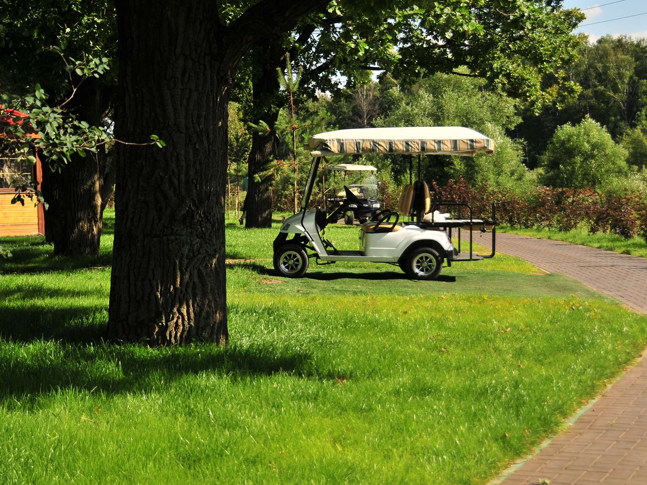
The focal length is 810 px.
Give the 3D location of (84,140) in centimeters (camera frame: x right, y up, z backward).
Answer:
(-160, 68, -541)

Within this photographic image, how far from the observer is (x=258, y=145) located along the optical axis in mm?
27623

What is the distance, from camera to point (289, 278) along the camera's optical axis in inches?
546

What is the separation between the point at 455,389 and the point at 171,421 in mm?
2251

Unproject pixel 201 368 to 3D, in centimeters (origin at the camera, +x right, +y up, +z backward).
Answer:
(-97, -100, -643)

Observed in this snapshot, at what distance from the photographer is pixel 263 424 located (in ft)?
16.9

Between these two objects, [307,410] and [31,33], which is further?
[31,33]

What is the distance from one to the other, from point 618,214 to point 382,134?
12375 mm

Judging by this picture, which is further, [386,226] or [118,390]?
[386,226]

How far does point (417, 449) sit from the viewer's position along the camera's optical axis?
490 cm

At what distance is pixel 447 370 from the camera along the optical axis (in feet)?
22.5

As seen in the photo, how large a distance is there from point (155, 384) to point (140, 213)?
5.90 ft

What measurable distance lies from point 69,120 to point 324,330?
3.75 metres

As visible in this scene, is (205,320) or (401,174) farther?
(401,174)

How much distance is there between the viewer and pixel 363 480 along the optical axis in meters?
4.36

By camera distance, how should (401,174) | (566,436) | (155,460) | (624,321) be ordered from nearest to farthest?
(155,460) < (566,436) < (624,321) < (401,174)

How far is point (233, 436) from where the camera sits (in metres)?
4.94

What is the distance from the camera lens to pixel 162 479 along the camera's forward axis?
4.28 meters

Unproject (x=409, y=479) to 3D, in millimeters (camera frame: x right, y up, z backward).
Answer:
(469, -1291, -4442)

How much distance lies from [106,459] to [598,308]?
7.66 m

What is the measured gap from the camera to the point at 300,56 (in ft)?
90.1

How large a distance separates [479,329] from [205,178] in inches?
136

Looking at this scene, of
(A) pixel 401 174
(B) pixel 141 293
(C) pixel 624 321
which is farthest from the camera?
(A) pixel 401 174
